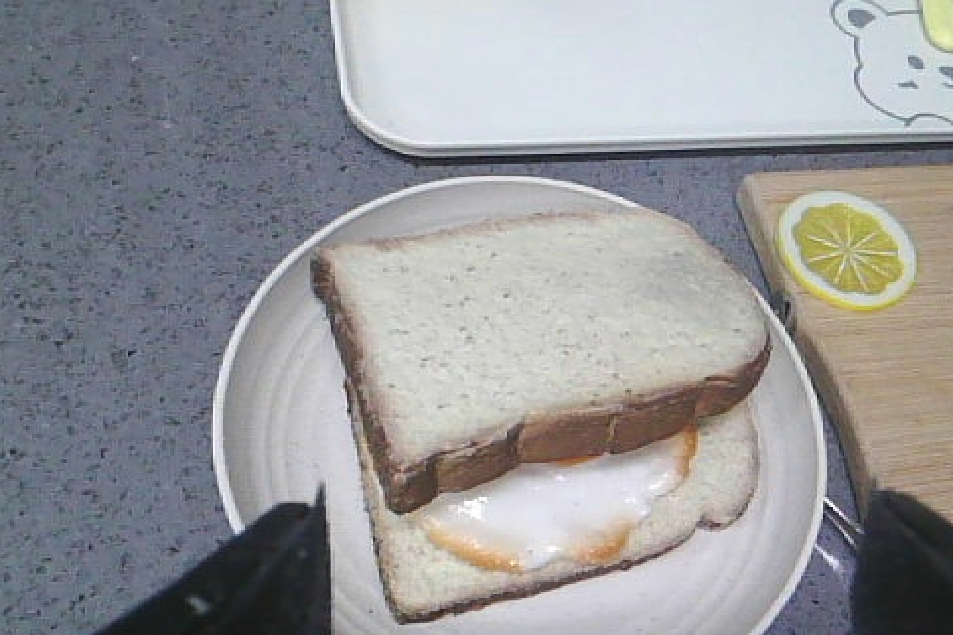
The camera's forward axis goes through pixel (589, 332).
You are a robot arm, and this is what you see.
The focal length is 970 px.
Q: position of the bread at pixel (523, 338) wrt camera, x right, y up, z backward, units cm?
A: (-2.1, -0.2, -30.3)
